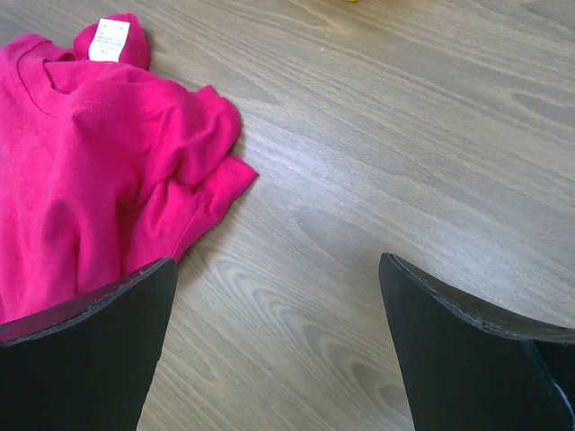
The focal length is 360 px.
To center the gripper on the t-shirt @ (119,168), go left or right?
Hmm, left.
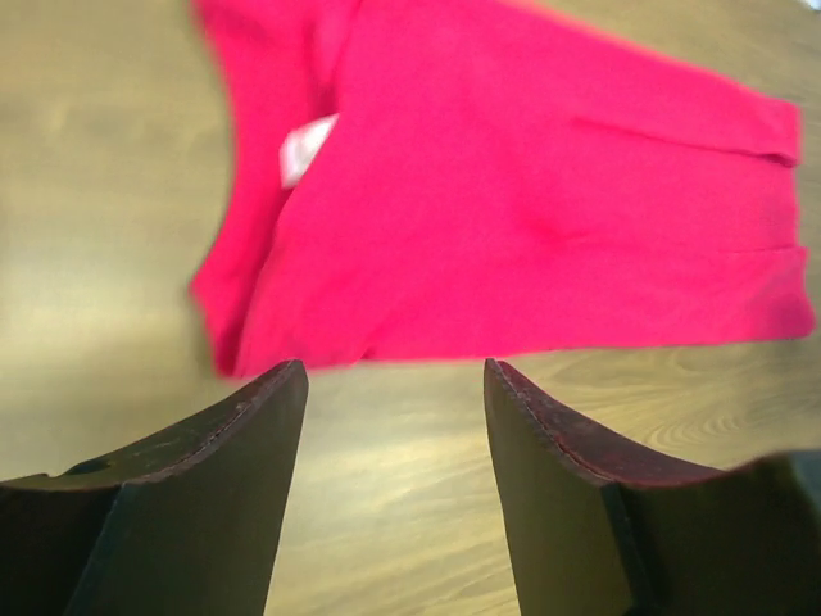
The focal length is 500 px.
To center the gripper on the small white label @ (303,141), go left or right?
Hmm, left.
